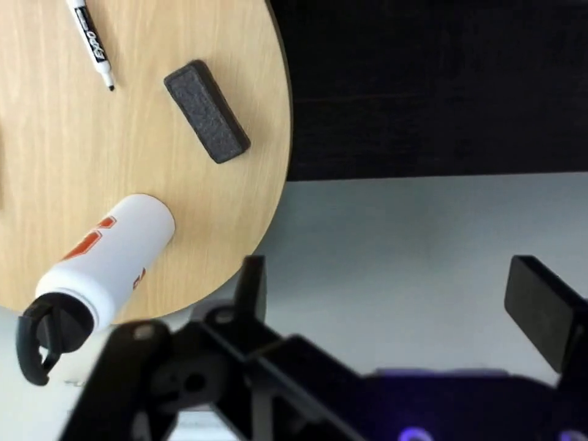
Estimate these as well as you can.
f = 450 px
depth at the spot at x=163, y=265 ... 71 centimeters
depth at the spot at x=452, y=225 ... 103 centimeters
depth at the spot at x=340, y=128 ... 137 centimeters
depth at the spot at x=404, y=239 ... 99 centimeters
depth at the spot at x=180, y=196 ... 65 centimeters
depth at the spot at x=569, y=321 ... 12 centimeters
